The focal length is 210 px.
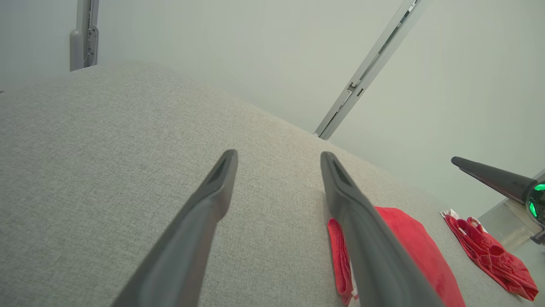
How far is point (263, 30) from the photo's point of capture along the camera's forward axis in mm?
740

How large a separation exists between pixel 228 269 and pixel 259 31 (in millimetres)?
762

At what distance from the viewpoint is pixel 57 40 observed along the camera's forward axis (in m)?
0.59

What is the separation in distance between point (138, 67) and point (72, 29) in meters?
0.47

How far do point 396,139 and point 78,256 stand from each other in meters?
1.04

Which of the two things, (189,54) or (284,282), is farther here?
(189,54)

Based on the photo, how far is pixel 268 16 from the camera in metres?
0.71

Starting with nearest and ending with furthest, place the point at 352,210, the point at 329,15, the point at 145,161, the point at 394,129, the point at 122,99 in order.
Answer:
the point at 352,210
the point at 145,161
the point at 122,99
the point at 329,15
the point at 394,129

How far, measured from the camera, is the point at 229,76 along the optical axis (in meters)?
0.83

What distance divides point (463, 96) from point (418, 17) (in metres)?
0.38

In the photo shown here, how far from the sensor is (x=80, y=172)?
0.20 meters

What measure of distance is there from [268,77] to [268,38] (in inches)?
5.58

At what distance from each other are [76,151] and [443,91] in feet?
3.55

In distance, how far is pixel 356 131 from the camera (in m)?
0.91

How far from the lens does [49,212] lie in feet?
0.54

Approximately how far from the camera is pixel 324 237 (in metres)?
0.28

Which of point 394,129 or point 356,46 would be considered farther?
point 394,129

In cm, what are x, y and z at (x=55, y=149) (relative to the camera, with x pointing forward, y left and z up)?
(20.5, 22.8, -0.3)

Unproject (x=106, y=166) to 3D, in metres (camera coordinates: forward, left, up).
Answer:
(0.216, 0.179, -0.022)

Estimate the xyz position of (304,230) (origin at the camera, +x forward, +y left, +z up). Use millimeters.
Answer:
(269, -42, -110)

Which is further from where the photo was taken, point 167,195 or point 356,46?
point 356,46

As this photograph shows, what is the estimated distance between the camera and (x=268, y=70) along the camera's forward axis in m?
0.81

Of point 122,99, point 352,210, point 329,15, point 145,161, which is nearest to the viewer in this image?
point 352,210
